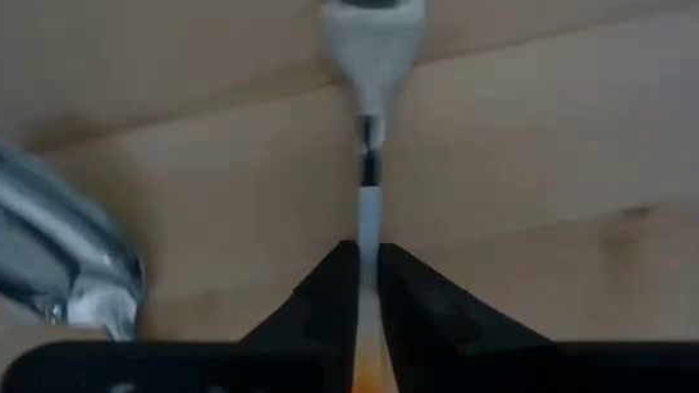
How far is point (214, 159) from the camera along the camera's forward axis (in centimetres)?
10.0

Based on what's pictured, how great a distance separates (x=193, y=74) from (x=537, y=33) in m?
0.079

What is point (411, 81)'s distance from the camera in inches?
3.83

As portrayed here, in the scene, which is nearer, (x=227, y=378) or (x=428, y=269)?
(x=227, y=378)

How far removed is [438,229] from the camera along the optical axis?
0.107m

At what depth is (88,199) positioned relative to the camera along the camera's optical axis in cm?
10.2

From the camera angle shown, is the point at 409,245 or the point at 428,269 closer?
the point at 428,269

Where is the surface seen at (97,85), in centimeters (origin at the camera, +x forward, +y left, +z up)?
(9.4, 5.9, 2.6)

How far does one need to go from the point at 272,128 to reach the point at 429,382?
64mm

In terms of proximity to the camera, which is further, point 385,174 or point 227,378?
point 385,174

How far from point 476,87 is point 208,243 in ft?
0.252

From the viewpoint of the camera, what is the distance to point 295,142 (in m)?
0.100

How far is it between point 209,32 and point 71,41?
32 millimetres

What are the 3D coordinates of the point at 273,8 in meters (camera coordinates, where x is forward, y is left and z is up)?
(0.091, 0.017, 0.042)

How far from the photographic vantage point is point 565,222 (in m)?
0.108

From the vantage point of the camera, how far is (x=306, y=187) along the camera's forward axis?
0.339 feet

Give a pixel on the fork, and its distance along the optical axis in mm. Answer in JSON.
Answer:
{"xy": [370, 46], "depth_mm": 94}

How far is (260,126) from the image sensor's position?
0.098 metres
